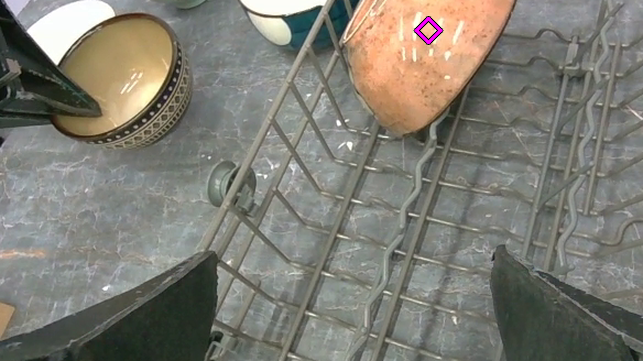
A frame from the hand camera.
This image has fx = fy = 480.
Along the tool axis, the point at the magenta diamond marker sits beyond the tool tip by 16 centimeters.
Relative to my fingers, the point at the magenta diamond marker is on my right.
